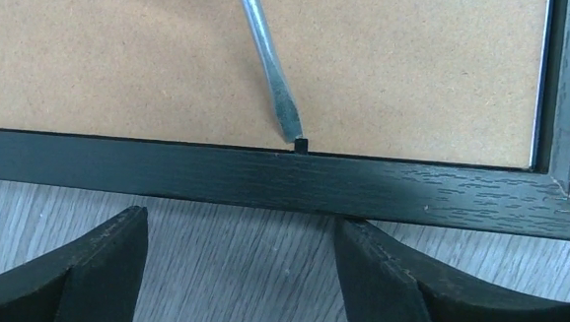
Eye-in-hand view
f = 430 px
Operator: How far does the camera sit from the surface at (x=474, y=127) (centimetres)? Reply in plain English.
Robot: From the lens, the surface at (x=474, y=127) is about 12.8 cm away.
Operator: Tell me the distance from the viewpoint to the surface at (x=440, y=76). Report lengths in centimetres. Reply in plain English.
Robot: The camera sees the surface at (x=440, y=76) at a depth of 13.0 cm.
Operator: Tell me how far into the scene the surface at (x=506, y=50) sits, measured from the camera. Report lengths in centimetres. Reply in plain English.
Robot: The distance from the camera to the surface at (x=506, y=50) is 12.7 cm.
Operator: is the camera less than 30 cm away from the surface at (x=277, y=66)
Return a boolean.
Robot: true
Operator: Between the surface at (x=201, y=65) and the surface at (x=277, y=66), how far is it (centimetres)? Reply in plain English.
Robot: Straight-line distance, the surface at (x=277, y=66) to the surface at (x=201, y=65): 2.6 cm.
